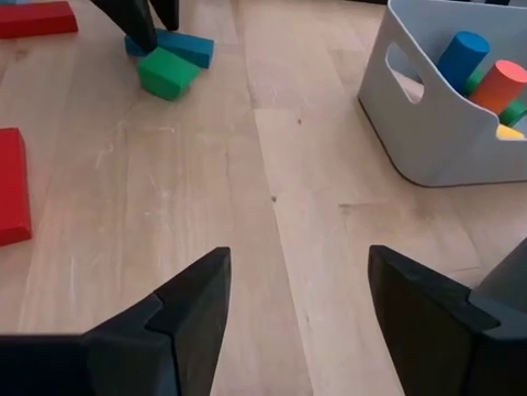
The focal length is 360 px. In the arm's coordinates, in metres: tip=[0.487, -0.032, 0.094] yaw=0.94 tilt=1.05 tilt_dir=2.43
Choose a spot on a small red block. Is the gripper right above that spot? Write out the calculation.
Small red block: pixel (29, 20)
Spot straight below the gripper: (258, 351)
Offset right in the image ~ -0.197 m
Offset up in the image ~ 0.238 m
Image right, in the arm's axes = (cos(yaw), sin(yaw)) = (cos(0.94), sin(0.94)) = (0.590, 0.808)
Image up, in the arm's axes = (-sin(yaw), cos(yaw)) = (-0.808, 0.590)
Move = offset right * image right + offset up * image up = -0.197 * (0.590, 0.808) + 0.238 * (-0.808, 0.590) = (-0.309, -0.019) m
Goal = tip + move = (0.487, -0.032) + (-0.309, -0.019) = (0.178, -0.051) m
Length of the move = sqrt((-0.309)**2 + (-0.019)**2) = 0.310 m
Lined up (within 0.02 m)? 0.310 >= 0.02, so no
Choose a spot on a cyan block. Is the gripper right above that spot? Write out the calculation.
Cyan block: pixel (192, 47)
Spot straight below the gripper: (258, 351)
Offset right in the image ~ -0.065 m
Offset up in the image ~ 0.238 m
Image right, in the arm's axes = (cos(yaw), sin(yaw)) = (cos(0.94), sin(0.94)) = (0.590, 0.808)
Image up, in the arm's axes = (-sin(yaw), cos(yaw)) = (-0.808, 0.590)
Move = offset right * image right + offset up * image up = -0.065 * (0.590, 0.808) + 0.238 * (-0.808, 0.590) = (-0.231, 0.088) m
Goal = tip + move = (0.487, -0.032) + (-0.231, 0.088) = (0.256, 0.056) m
Length of the move = sqrt((-0.231)**2 + 0.088**2) = 0.247 m
Lined up (within 0.02 m)? 0.247 >= 0.02, so no
